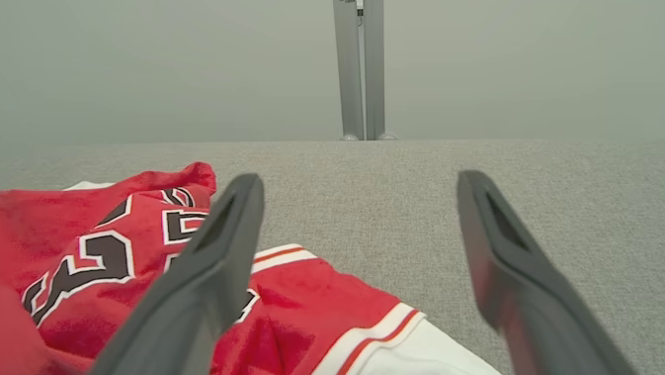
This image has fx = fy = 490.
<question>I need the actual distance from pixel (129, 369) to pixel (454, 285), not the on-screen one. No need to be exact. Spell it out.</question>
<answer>Twenty-eight centimetres.</answer>
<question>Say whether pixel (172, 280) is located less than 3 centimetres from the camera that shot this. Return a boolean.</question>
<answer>False</answer>
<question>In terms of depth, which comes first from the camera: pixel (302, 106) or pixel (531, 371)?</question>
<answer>Pixel (531, 371).</answer>
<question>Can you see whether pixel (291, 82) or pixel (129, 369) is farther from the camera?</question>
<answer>Pixel (291, 82).</answer>
